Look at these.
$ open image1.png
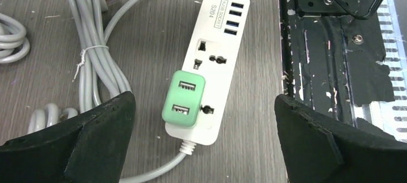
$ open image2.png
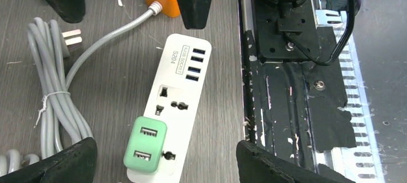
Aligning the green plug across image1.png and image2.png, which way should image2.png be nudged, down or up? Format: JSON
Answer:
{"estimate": "up"}
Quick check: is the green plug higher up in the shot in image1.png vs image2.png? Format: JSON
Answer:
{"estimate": "yes"}
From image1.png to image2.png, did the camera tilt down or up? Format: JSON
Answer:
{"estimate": "up"}
